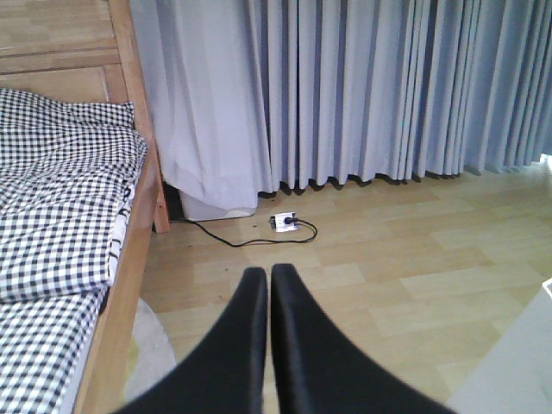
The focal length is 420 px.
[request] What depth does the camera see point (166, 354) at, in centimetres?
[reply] 126.9 centimetres from the camera.
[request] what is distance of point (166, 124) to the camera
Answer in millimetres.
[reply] Maybe 1750 millimetres.
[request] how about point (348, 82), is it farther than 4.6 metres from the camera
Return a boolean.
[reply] False
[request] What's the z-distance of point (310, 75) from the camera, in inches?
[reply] It's roughly 73.9 inches from the lens.
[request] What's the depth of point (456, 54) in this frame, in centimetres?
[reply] I'd say 193.9 centimetres.
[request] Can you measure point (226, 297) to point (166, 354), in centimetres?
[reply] approx 29.2 centimetres
